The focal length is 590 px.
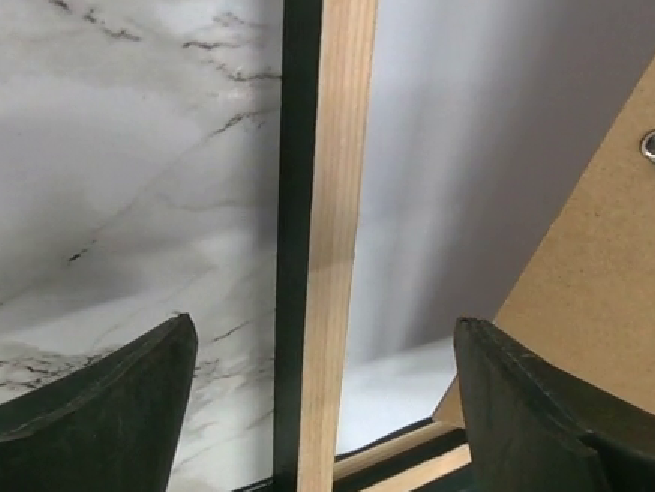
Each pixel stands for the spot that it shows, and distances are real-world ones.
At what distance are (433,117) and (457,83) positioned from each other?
0.043 feet

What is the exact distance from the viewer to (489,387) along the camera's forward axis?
117 millimetres

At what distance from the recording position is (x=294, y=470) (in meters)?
0.208

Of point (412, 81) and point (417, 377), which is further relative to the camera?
point (417, 377)

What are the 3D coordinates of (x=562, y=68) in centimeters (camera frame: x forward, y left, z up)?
(20.4, -8.3, 6.3)

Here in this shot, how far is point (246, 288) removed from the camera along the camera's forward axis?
0.183m

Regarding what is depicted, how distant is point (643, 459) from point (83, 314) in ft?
0.463

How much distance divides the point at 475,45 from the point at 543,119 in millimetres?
47

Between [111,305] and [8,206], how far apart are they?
3.8 centimetres

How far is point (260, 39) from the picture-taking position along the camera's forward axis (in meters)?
0.149

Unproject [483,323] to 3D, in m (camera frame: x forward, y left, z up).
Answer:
(0.135, -0.036, -0.018)

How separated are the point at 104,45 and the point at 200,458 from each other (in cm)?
14.1

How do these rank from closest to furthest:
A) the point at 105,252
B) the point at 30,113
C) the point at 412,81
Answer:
1. the point at 30,113
2. the point at 105,252
3. the point at 412,81

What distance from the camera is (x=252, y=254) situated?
178mm

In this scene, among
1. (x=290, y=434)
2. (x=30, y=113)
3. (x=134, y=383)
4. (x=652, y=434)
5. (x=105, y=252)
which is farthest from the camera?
(x=290, y=434)

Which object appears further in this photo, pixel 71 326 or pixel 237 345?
pixel 237 345

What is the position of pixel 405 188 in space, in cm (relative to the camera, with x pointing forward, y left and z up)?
(19.4, -2.6, 1.9)

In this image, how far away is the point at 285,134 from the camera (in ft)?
0.528

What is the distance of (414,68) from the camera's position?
0.573ft

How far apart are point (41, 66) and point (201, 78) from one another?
0.035 m

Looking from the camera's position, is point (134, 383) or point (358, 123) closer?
point (134, 383)

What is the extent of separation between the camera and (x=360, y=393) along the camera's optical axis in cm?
23.3

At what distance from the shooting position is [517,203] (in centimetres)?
22.6
